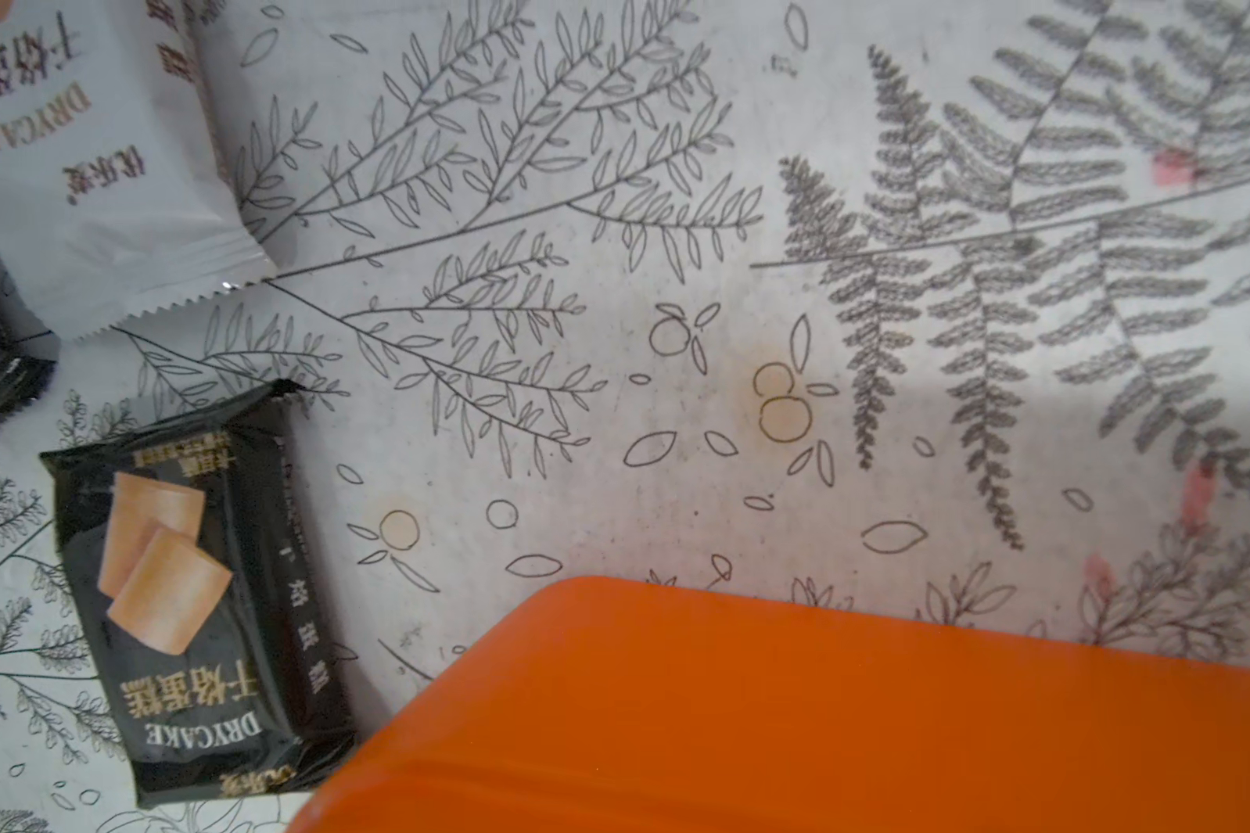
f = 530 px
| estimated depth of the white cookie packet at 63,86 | 0.09 metres |
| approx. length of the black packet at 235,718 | 0.07 metres |
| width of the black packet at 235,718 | 0.04 metres |
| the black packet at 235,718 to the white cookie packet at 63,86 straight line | 0.11 metres |
